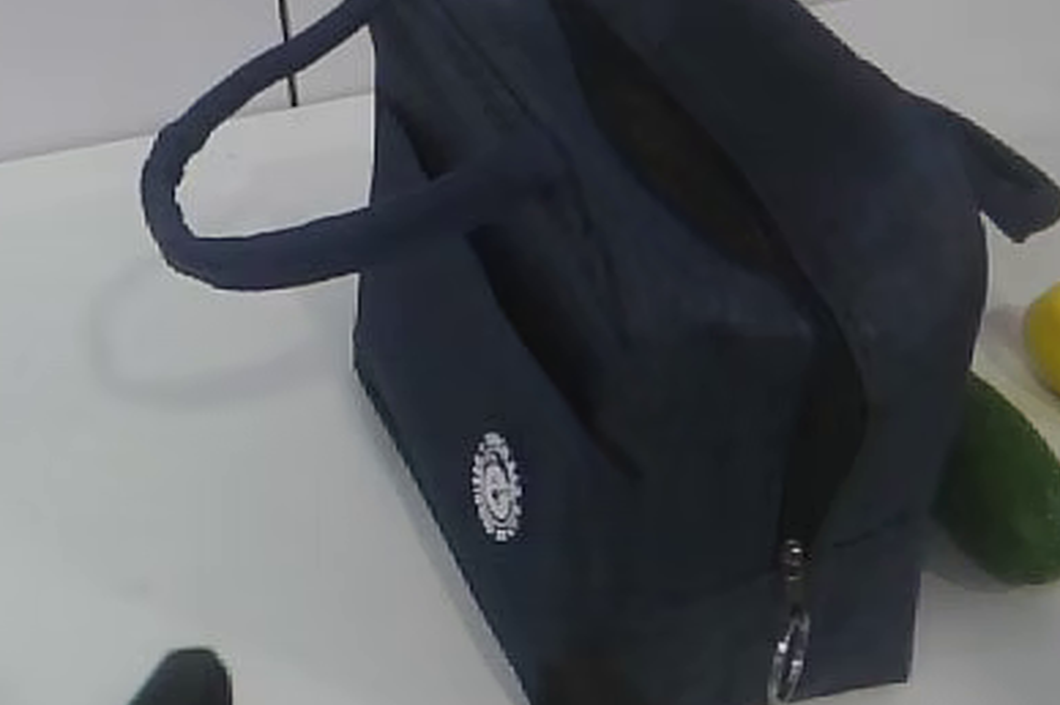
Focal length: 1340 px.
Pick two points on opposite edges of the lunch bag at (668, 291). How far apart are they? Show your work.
Physical size ≈ 21.4 cm
Endpoints: (424, 495), (907, 93)
Apparent size = √((907 − 424)² + (495 − 93)²) = 628 px
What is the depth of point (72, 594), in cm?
49.3
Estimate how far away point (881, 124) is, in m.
0.364
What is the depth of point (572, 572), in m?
0.390
